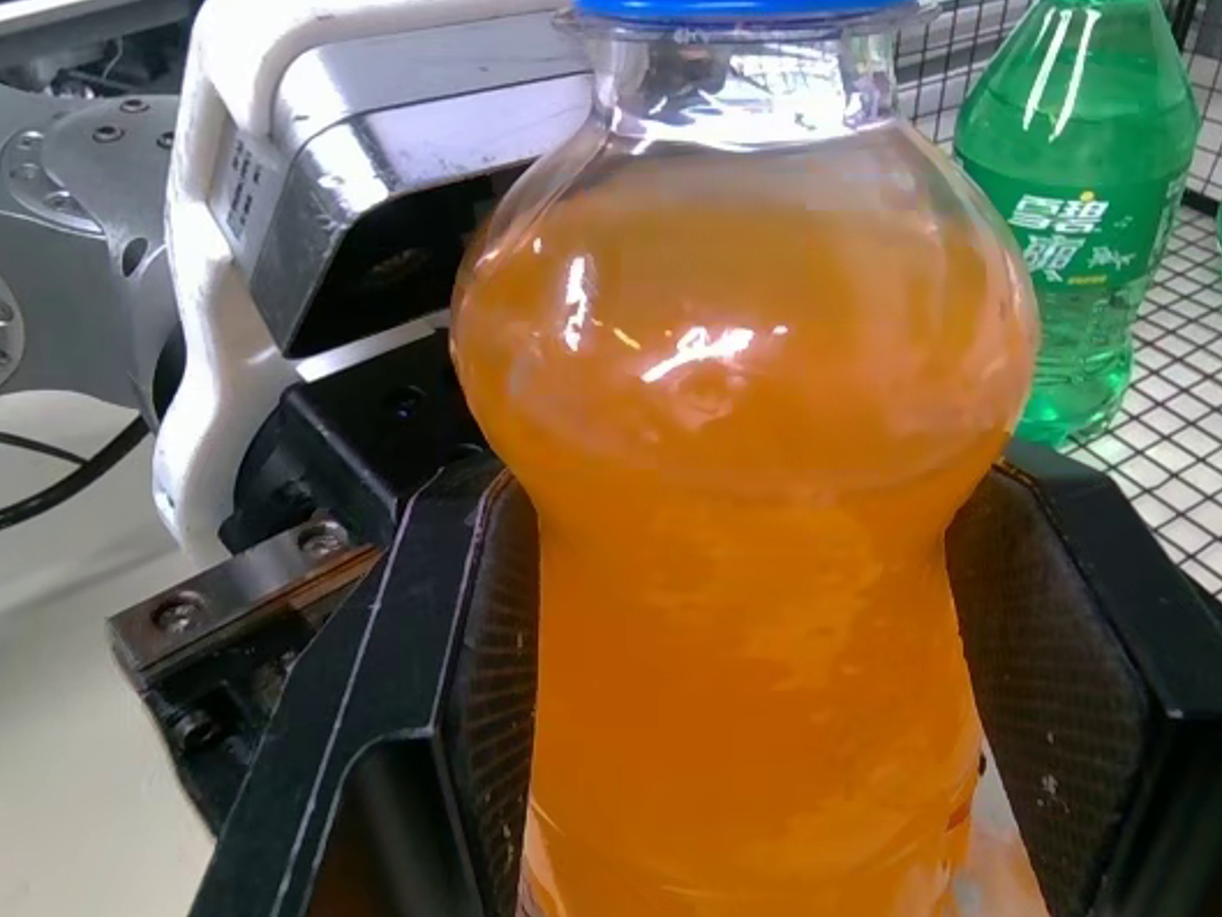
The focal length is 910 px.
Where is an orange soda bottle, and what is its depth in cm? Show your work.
Pixel: (747, 326)
Edge pixels: (486, 431), (1008, 431)
Apparent size = 1008 - 486 = 522 px
Actual size ~ 4.5 cm
Distance from the camera = focal length * actual size / apparent size = 910 * 4.5 / 522 = 7.8 cm
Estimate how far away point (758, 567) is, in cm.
7.8
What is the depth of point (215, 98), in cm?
10.1
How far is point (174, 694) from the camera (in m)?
0.110
